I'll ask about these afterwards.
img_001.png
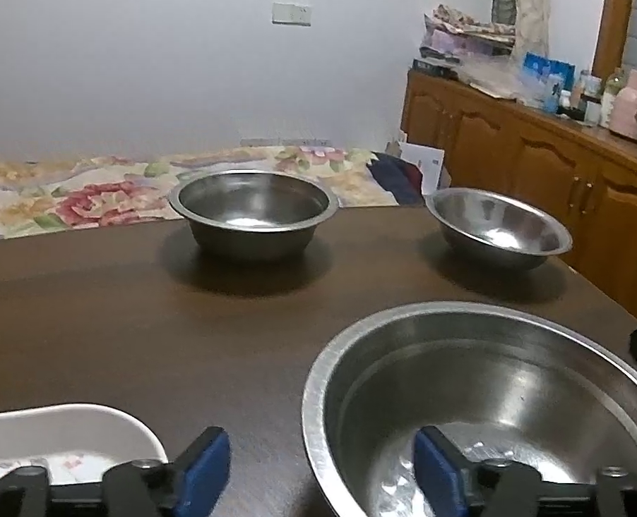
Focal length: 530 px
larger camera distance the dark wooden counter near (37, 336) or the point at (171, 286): point at (171, 286)
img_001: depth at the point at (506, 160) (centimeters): 173.4
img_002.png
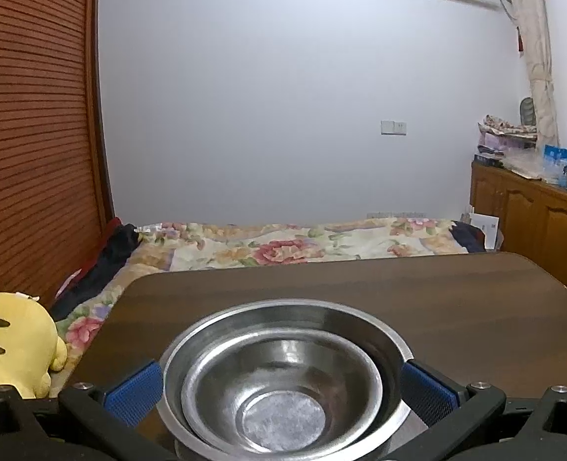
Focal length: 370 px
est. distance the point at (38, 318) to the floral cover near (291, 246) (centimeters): 94.6
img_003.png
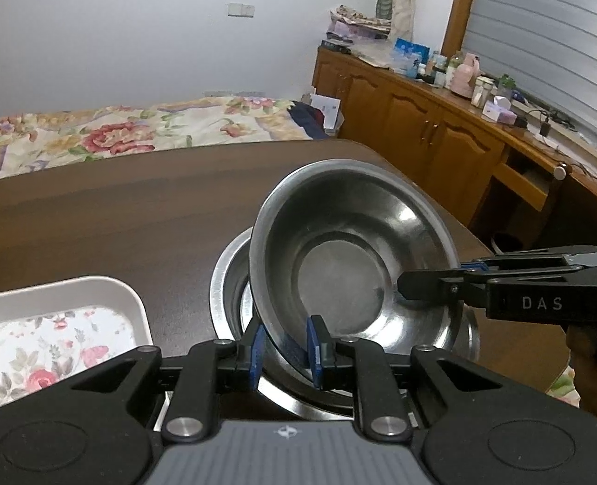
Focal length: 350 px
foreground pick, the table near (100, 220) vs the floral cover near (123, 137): table
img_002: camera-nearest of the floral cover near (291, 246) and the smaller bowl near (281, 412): smaller bowl
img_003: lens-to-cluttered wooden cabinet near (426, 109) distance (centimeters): 142.8
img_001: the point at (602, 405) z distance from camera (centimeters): 21.6
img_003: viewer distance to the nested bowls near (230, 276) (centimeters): 20.3
